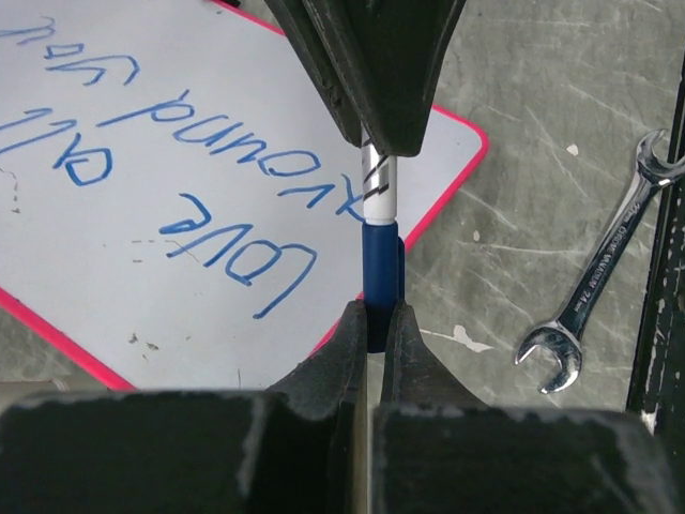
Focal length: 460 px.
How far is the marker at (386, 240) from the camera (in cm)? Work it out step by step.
Physical span ~ 1.2 cm
Endpoints: (362, 241), (401, 240)
Span in pixels = sqrt((401 - 362)**2 + (241 - 240)**2) = 39 px
Depth = focal length * physical span / span in pixels = 460 * 1.2 / 39 = 14.2 cm
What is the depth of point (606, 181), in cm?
36.8
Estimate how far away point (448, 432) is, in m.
0.03
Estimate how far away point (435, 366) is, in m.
0.10
